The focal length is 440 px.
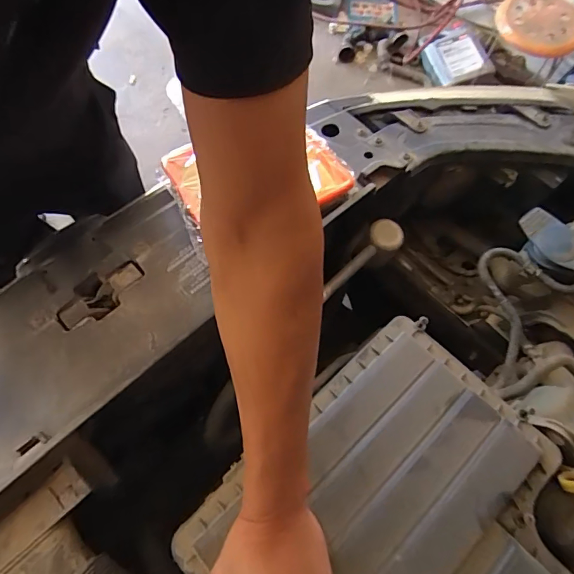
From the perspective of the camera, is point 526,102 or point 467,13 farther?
point 467,13

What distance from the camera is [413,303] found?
2.659 feet

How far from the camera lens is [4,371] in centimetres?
52.4

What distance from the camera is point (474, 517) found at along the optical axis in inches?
16.18

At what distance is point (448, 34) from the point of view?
1.551m

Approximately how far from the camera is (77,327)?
541mm

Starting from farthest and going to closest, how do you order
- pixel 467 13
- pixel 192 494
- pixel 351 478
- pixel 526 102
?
pixel 467 13
pixel 192 494
pixel 526 102
pixel 351 478

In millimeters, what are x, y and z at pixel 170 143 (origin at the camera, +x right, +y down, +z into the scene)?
(-413, -507, 1554)

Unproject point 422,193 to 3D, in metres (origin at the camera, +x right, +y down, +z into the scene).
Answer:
(0.215, -0.149, 0.700)

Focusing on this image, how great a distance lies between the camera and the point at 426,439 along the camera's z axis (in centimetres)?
43.9

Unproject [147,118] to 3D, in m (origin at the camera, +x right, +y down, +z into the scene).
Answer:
(-0.478, -0.578, 1.505)

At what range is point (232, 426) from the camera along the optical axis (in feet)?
1.995

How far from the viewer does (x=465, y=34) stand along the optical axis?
60.17 inches

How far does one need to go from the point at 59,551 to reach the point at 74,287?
0.979 ft

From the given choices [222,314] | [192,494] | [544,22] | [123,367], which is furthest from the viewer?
[544,22]

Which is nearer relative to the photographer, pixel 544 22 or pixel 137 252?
pixel 137 252

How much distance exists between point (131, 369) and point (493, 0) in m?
1.757

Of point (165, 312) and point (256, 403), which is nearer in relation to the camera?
point (256, 403)

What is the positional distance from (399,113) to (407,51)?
3.819ft

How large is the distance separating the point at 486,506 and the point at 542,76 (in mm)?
1577

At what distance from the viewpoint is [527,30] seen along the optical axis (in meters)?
1.293

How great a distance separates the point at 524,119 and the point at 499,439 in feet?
1.549

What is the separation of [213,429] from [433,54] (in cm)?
152.8
